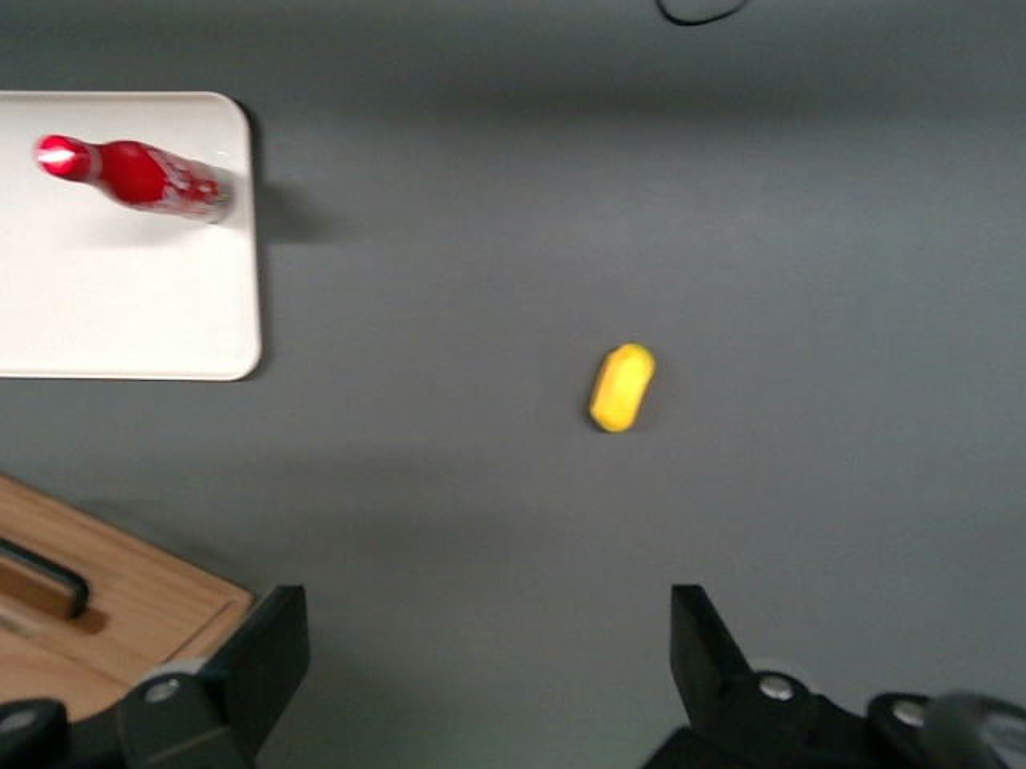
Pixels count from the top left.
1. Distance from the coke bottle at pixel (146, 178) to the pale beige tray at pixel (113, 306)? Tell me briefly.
Roughly 200 millimetres in a straight line.
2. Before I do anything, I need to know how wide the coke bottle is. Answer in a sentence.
I'd estimate 50 millimetres.
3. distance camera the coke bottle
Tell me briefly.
462 millimetres from the camera.
